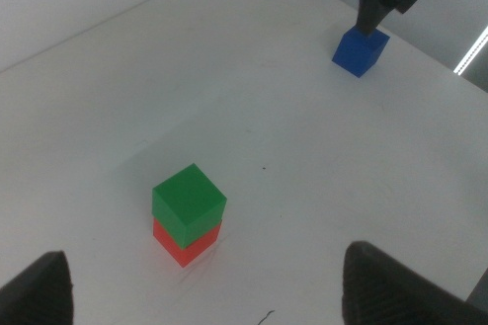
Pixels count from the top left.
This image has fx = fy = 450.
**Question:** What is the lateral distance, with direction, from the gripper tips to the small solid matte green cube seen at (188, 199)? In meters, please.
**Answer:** left: 0.01 meters

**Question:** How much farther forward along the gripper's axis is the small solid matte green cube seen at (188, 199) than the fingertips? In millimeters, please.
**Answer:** around 255 millimeters

